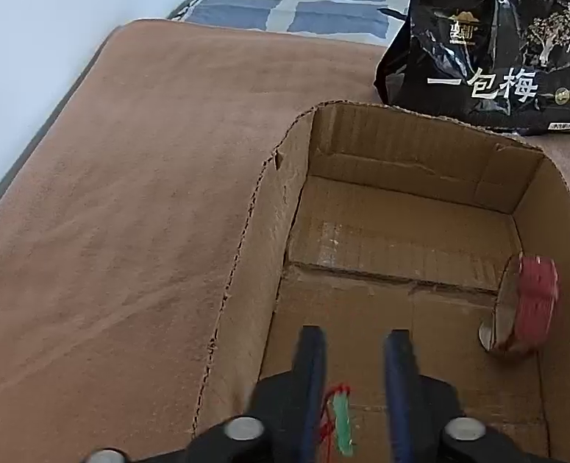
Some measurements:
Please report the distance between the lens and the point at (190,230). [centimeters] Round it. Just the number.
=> 29
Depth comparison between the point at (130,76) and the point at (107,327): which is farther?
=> point at (130,76)
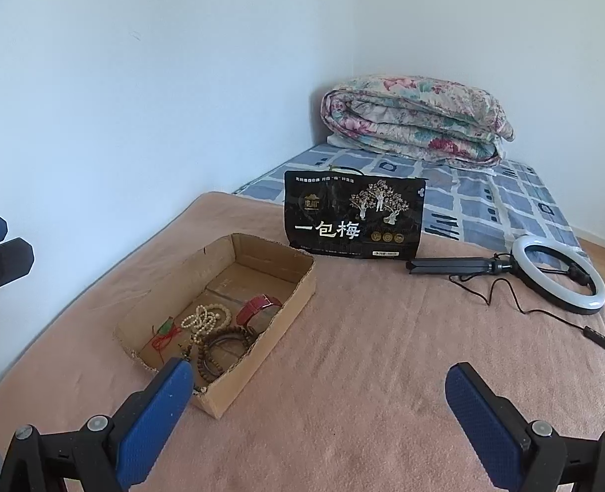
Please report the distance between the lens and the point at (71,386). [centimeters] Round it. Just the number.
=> 31
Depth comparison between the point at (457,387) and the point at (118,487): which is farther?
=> point at (457,387)
